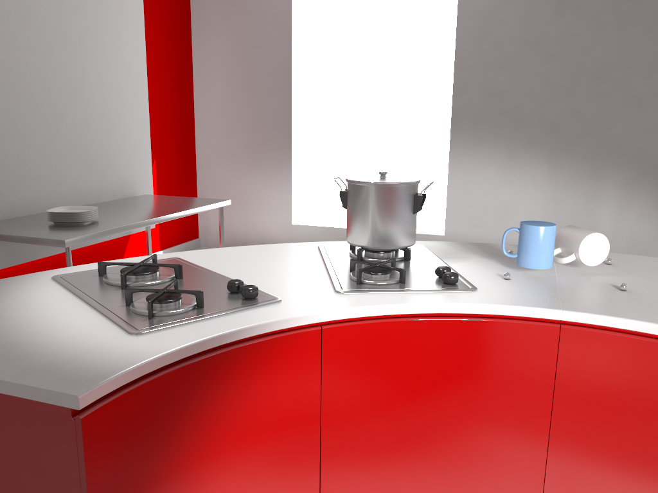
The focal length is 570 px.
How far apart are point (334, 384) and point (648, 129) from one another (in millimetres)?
4041

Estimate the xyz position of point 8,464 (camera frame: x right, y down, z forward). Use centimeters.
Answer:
(-44, 30, 78)

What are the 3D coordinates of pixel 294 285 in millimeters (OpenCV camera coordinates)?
(-73, 83, 1213)

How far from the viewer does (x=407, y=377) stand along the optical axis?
1.13 m

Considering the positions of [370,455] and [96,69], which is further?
[96,69]

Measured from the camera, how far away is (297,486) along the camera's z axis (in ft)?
3.59

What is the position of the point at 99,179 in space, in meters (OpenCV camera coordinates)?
(-1.55, -0.45, 3.84)

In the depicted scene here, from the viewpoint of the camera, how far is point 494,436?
115 centimetres

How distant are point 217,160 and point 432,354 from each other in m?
4.59

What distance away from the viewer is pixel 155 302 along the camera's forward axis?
39.9 inches

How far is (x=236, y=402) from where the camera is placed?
0.98 meters

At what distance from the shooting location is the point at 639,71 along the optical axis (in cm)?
413

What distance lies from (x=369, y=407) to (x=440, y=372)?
0.16 meters

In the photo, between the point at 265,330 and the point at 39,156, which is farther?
the point at 39,156

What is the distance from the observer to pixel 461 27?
14.7 ft

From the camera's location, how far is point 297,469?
1.09 meters

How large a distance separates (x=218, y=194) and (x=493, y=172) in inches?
101

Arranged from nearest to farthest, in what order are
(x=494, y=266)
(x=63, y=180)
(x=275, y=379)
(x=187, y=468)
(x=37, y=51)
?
(x=187, y=468) < (x=275, y=379) < (x=494, y=266) < (x=37, y=51) < (x=63, y=180)

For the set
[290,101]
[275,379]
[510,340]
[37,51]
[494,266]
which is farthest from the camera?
[290,101]

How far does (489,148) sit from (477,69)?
24.8 inches

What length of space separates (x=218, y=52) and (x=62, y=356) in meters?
4.81

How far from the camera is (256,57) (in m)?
5.08

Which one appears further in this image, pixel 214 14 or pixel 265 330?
pixel 214 14
